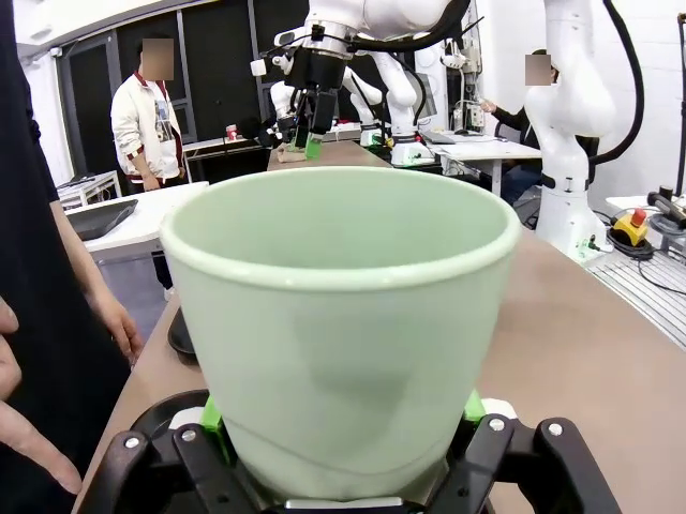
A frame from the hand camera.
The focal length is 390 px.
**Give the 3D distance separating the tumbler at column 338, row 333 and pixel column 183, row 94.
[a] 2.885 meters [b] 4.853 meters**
b

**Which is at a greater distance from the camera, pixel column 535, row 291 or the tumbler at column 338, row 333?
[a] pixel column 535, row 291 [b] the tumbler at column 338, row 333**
a

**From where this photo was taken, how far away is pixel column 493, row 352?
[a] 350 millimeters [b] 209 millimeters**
a

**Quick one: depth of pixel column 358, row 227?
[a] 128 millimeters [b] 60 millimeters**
a

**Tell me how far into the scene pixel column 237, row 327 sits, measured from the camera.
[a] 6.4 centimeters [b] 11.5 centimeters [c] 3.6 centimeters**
a

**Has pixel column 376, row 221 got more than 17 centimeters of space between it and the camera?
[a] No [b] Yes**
a

